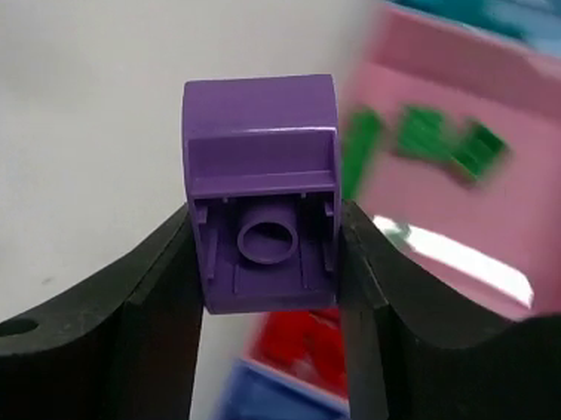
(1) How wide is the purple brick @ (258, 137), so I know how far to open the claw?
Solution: 3.0 centimetres
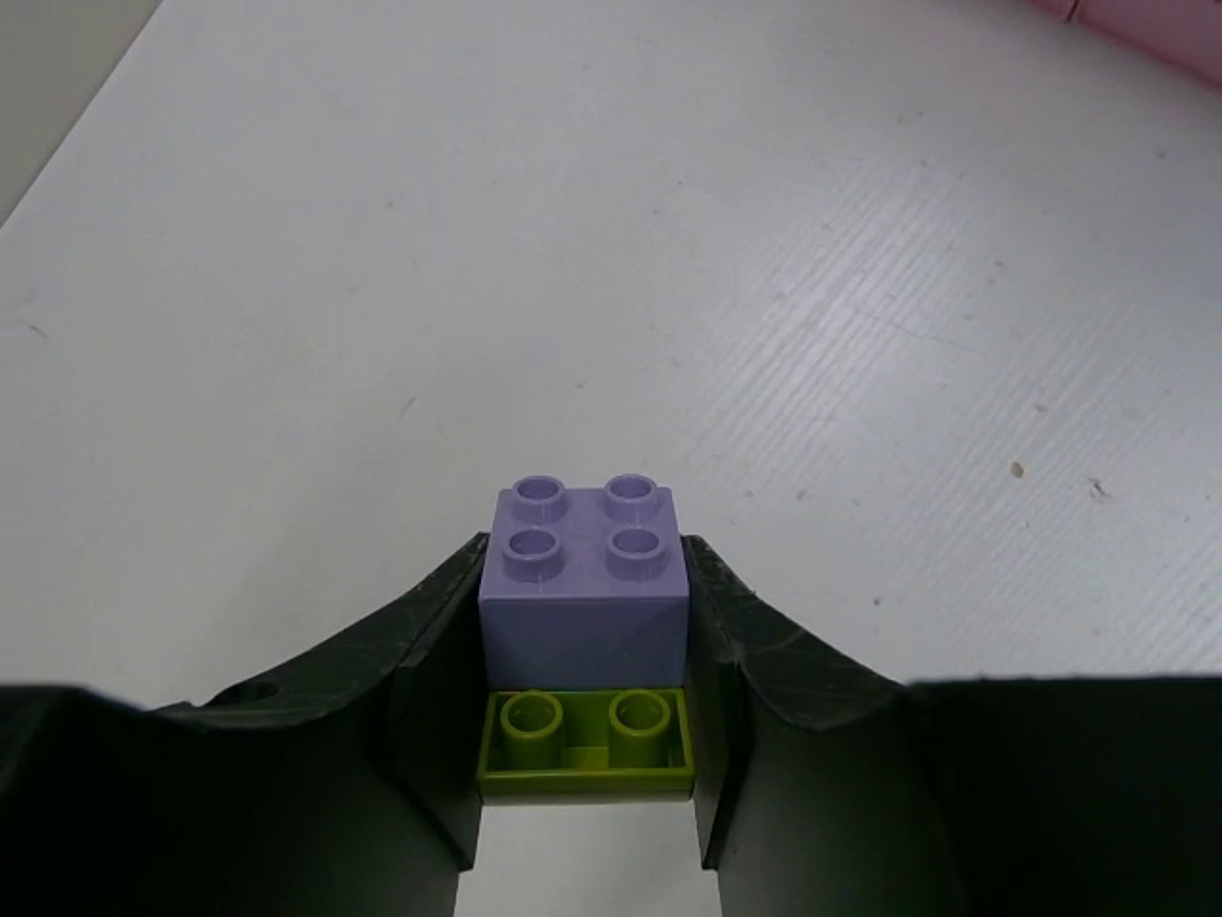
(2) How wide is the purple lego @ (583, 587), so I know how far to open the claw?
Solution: 3.2 centimetres
